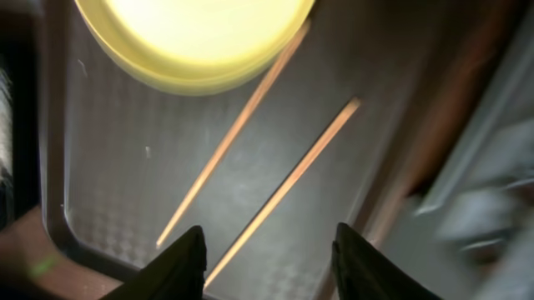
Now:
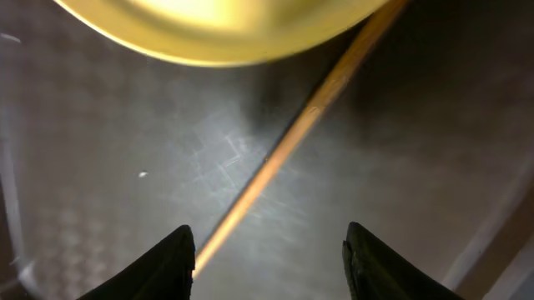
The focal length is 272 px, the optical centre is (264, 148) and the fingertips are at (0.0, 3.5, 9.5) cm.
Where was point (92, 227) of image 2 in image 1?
[114, 187]
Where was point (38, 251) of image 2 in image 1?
[78, 201]
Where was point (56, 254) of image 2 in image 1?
[90, 206]
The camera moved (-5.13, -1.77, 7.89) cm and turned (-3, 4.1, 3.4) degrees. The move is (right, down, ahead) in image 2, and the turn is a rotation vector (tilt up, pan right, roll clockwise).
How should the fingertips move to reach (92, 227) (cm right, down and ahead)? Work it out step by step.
In image 1: (114, 187)
Lens distortion: small
Corrected for the turn = (114, 187) rotated by (3, -4.1, -3.4) degrees = (91, 184)
Disparity in y = 184 - 227 = -43 px
Pixels from centre = 184 - 148 = 36 px
Depth = (focal length * move down - pixels from centre * move ahead) / disparity = (272 * (-1.77) - 36 * 7.89) / (-43) = (-481.44 - 284.04) / (-43) = -765.48 / (-43) = 17.8 cm
Right of the camera = (x - centre x) * depth / focal length = (92 - 264) * 17.8 / 272 = -11.3 cm
Down from the camera = (y - centre y) * depth / focal length = (227 - 148) * 17.8 / 272 = 5.2 cm
Offset = (right, down, depth) - fingertips = (-11.3, 5.2, 17.8) - (0.0, 3.5, 9.5) = (-11.3, 1.7, 8.3) cm
Between the fingers? no
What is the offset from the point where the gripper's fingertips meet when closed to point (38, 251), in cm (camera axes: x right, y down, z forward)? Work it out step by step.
In image 1: (78, 201)
Lens distortion: small
Corrected for the turn = (78, 201) rotated by (3, -4.1, -3.4) degrees = (53, 201)
Disparity in y = 201 - 251 = -50 px
Pixels from centre = 201 - 148 = 53 px
Depth = (focal length * move down - pixels from centre * move ahead) / disparity = (272 * (-1.77) - 53 * 7.89) / (-50) = (-481.44 - 418.17) / (-50) = -899.61 / (-50) = 18.0 cm
Right of the camera: about -15.1 cm
Down from the camera: about 6.9 cm
Offset = (right, down, depth) - fingertips = (-15.1, 6.9, 18.0) - (0.0, 3.5, 9.5) = (-15.1, 3.4, 8.5) cm
Between the fingers? no
